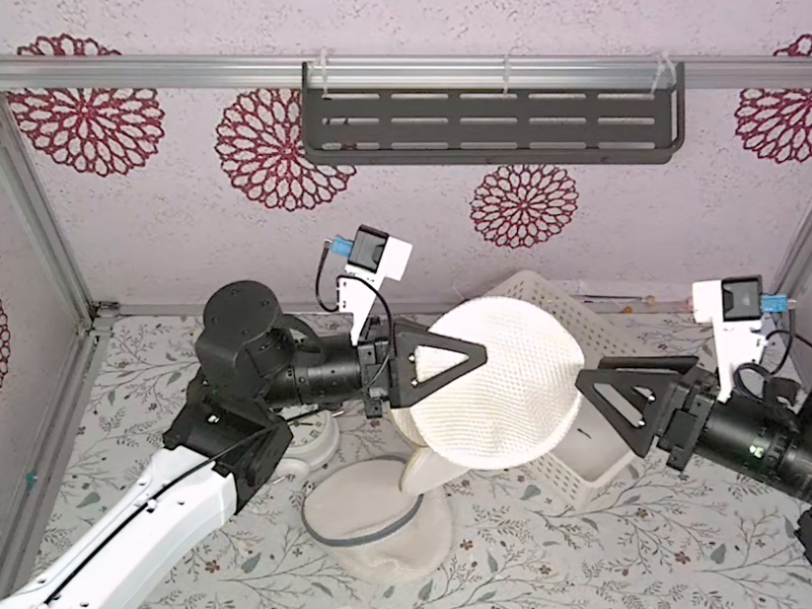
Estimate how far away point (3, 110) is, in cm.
98.1
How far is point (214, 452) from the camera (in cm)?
55.5
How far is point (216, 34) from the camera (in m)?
0.93
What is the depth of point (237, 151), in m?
1.07
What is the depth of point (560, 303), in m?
1.16
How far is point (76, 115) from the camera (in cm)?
101.1
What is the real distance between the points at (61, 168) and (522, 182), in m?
0.68
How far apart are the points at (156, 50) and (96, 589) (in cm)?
74.6
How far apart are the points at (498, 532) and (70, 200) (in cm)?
80.0
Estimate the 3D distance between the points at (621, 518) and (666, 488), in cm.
8.5
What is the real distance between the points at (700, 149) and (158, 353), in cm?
88.7
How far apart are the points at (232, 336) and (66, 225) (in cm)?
75.5
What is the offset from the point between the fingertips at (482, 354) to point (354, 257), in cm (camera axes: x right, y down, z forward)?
-10.5, -7.6, -3.6
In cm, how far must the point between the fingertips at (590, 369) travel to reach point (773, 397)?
14.1
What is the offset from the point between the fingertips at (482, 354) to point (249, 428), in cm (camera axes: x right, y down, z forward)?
-18.8, 5.9, -4.1
